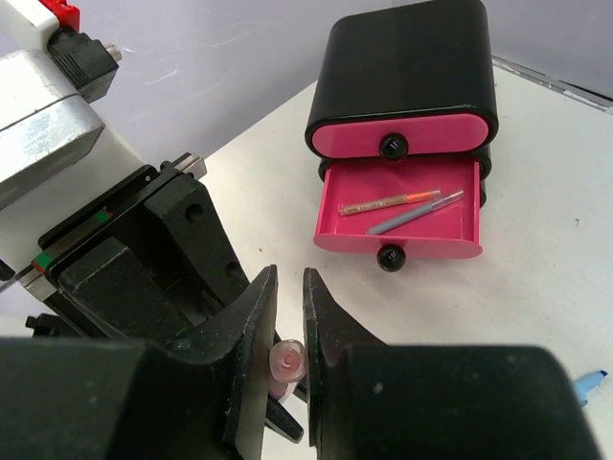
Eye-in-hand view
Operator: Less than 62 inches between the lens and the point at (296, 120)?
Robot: yes
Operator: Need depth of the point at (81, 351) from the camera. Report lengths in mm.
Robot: 34 millimetres
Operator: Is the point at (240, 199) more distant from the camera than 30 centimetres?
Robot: yes
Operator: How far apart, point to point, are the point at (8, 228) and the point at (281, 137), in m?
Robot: 0.548 metres
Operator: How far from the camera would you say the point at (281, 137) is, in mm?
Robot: 635 millimetres
